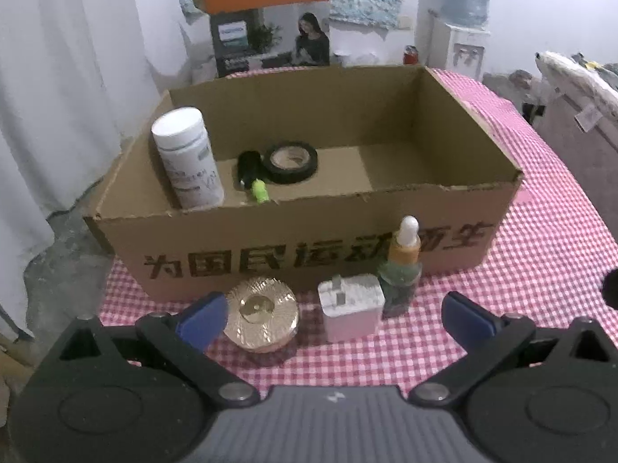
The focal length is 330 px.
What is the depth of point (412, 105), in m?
0.39
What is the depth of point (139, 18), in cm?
101.4
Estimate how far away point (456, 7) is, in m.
1.43
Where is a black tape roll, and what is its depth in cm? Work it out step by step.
Pixel: (291, 161)
Opposite edges: (265, 168), (317, 155)
Apparent span = sqrt((317 - 265)**2 + (168 - 155)**2) = 54 px
Physical span ~ 6.3 cm
Distance from the camera = focal length * physical span / apparent span = 330 * 6.3 / 54 = 38.5 cm
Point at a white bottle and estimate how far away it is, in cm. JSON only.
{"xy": [179, 131], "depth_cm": 27.1}
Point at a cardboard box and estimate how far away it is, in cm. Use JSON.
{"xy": [399, 147], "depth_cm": 42.7}
